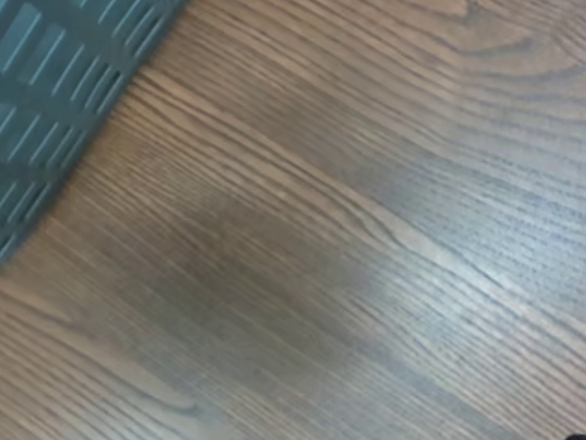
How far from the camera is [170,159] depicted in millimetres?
366

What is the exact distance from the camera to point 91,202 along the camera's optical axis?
36.8cm

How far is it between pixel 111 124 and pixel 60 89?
9.7 cm

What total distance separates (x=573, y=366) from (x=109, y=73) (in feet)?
0.99

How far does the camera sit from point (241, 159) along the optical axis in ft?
1.19

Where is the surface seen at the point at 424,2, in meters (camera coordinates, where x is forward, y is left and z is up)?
(0.361, -0.073, 0.124)

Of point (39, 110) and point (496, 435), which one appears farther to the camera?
point (496, 435)

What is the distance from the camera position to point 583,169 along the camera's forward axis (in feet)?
1.16

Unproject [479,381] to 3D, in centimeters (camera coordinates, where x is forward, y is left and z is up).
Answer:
(35.3, -10.6, -9.3)

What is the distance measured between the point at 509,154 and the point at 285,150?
0.413ft

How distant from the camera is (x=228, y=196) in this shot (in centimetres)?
36.3

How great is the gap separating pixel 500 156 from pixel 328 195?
98 mm

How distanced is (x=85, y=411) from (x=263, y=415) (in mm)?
114

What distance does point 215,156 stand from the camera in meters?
0.36

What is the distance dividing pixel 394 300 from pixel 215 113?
0.15m

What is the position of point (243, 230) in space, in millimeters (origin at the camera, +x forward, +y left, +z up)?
(363, 31, -6)

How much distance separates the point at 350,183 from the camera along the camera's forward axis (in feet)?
1.18

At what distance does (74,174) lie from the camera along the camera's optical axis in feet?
1.21

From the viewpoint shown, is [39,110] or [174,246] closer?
[39,110]

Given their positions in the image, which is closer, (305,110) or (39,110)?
(39,110)

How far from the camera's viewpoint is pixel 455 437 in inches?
13.87
